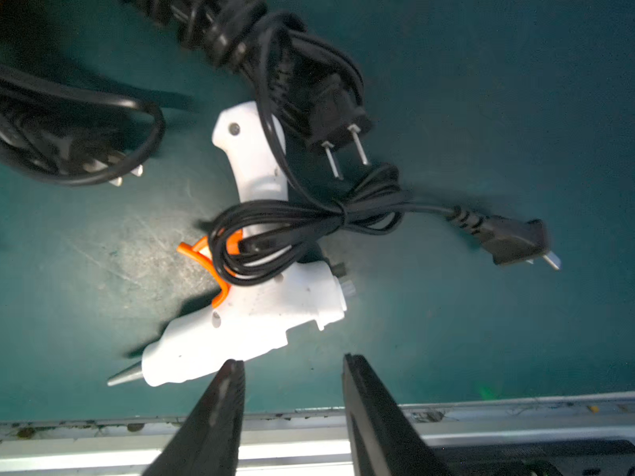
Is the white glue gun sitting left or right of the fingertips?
left
